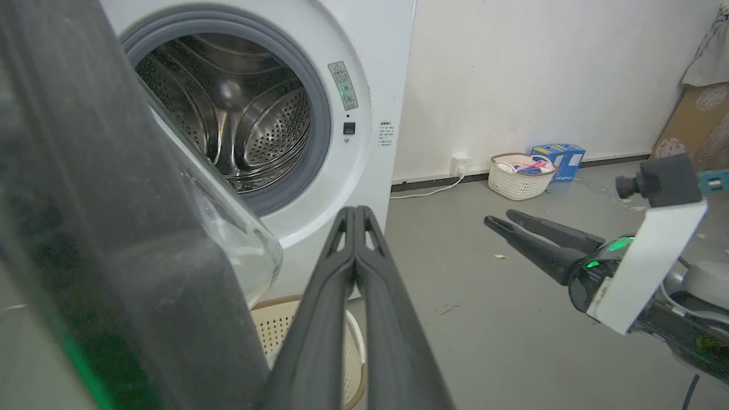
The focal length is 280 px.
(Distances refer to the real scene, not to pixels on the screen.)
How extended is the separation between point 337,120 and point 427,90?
74.0cm

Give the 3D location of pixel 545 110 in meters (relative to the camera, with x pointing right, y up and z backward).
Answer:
(0.920, 0.443, -1.347)

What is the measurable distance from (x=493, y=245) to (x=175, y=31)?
105.8cm

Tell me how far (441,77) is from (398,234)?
0.646 meters

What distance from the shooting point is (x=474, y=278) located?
0.868 metres

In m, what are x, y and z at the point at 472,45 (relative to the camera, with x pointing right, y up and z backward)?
(0.432, 0.595, -1.051)

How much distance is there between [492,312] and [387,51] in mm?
716

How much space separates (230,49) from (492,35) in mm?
962

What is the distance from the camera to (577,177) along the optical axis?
159.4 cm

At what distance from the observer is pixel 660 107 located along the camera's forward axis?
63.20 inches

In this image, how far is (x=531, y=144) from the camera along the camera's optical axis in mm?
1449

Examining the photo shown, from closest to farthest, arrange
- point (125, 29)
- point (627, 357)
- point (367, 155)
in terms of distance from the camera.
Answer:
point (125, 29) → point (367, 155) → point (627, 357)

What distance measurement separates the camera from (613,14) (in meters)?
1.153

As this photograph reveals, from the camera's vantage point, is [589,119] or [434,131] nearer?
[434,131]

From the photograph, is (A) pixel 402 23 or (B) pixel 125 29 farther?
(A) pixel 402 23

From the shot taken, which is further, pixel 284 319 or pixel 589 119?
pixel 589 119

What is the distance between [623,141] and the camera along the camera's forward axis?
1.679 meters

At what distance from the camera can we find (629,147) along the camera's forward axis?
5.686ft

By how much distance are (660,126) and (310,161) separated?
2.455 meters

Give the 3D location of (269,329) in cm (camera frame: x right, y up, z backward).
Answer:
(-19.0, -27.3, -57.8)

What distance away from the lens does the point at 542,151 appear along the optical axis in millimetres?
1428

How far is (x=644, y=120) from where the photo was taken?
5.341 feet

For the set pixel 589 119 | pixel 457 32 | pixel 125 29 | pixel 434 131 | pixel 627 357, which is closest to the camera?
pixel 125 29
